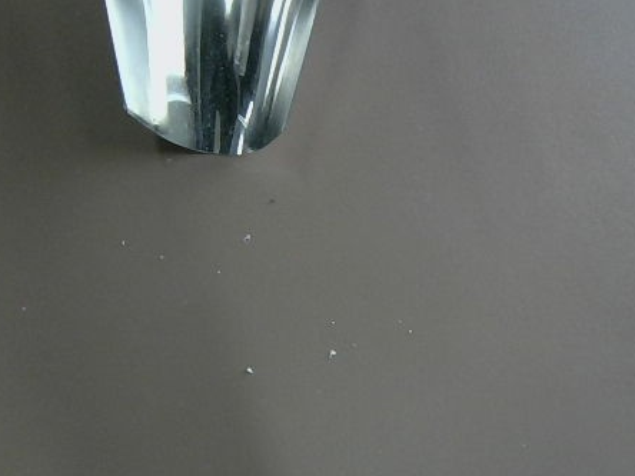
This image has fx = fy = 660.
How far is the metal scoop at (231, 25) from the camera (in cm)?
26.6
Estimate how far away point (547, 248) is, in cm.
31.8
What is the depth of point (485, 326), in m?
0.318
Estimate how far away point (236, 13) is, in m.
0.280
